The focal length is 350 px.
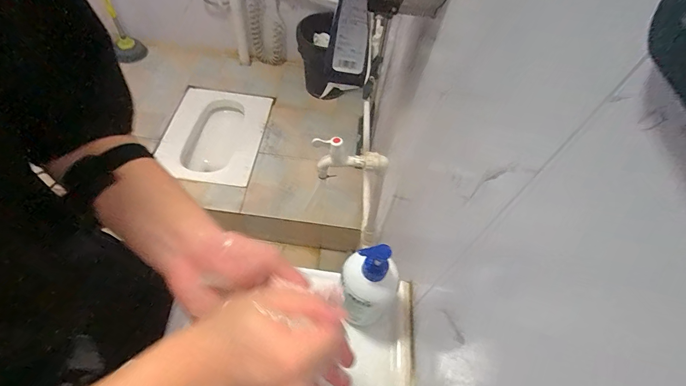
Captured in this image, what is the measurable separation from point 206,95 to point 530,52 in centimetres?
142.3

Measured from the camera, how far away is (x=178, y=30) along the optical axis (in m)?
1.59

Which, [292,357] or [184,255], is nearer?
[292,357]

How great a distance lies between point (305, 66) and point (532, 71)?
110.3cm

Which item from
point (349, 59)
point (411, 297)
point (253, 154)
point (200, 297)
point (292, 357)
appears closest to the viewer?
point (292, 357)

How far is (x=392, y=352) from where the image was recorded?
19.87 inches

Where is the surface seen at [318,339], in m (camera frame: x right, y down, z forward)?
(-0.017, 0.102, 0.245)

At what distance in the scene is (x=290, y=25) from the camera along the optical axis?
1587mm

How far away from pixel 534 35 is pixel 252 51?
55.40 inches

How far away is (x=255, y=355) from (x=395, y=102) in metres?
1.07

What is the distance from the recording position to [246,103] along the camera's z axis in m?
1.62

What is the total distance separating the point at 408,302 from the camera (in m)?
0.55

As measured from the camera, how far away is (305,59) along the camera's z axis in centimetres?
159.0

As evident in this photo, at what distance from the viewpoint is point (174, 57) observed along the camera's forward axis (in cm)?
163.0

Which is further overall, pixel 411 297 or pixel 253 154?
pixel 253 154

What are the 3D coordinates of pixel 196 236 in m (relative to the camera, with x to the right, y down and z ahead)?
(-0.125, 0.037, 0.292)

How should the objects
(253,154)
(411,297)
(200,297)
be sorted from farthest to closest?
(253,154) → (411,297) → (200,297)

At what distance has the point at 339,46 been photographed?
0.71m

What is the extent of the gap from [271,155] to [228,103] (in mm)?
406

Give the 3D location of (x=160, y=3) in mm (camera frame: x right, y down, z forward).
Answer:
(-808, -837, 1500)

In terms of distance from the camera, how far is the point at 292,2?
4.981 ft

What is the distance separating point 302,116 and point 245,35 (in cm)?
48.1

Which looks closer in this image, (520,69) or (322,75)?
(520,69)
